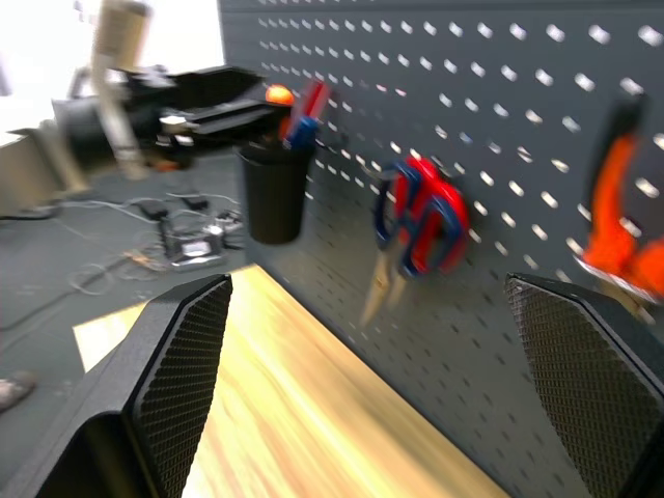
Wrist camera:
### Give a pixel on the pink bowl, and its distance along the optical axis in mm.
Pink bowl not visible

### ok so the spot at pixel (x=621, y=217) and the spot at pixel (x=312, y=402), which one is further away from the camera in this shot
The spot at pixel (x=312, y=402)

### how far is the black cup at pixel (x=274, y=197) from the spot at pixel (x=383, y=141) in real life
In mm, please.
112 millimetres

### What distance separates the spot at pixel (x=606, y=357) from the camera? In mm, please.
69 millimetres

